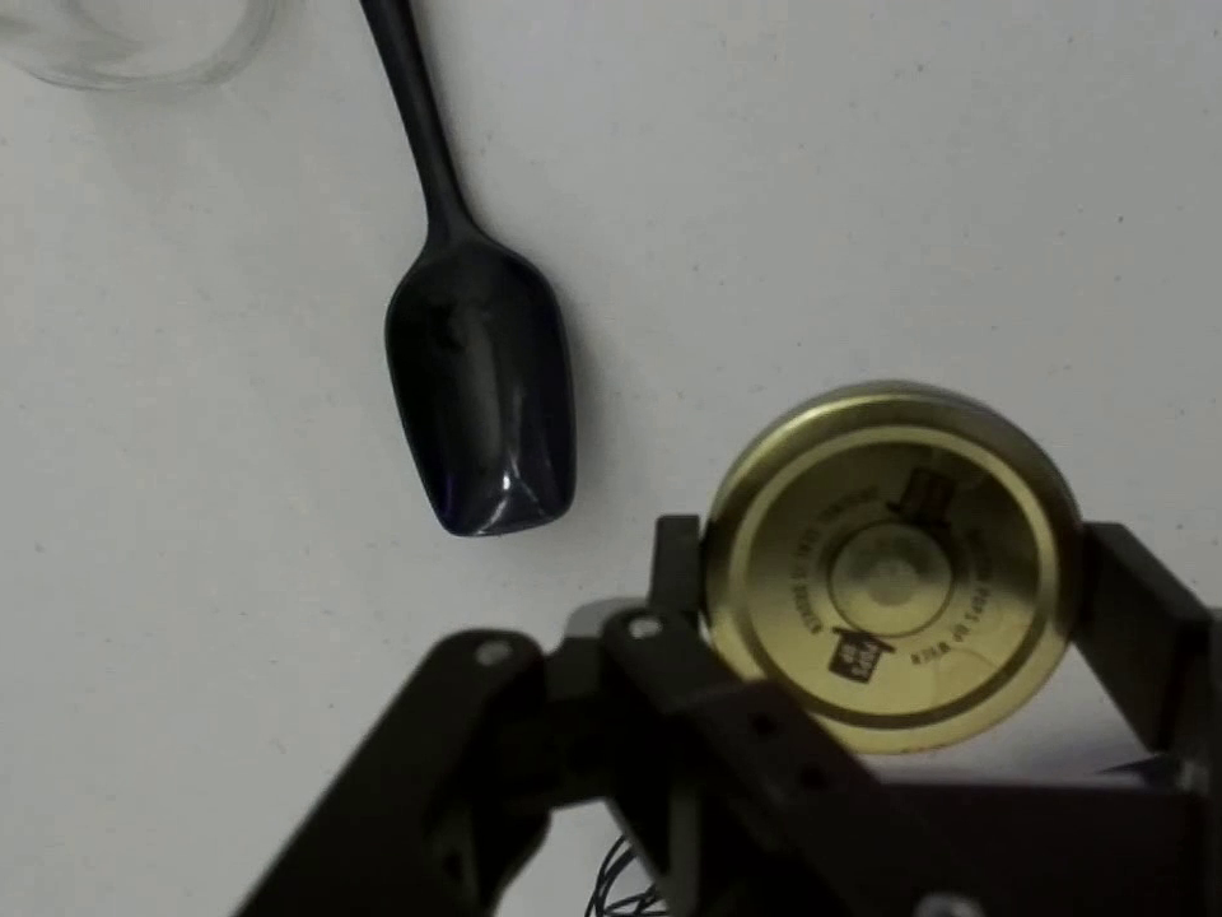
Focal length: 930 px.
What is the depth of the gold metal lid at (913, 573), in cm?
15.7
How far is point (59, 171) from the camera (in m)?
0.29
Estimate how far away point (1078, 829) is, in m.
0.09
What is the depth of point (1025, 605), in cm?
15.6
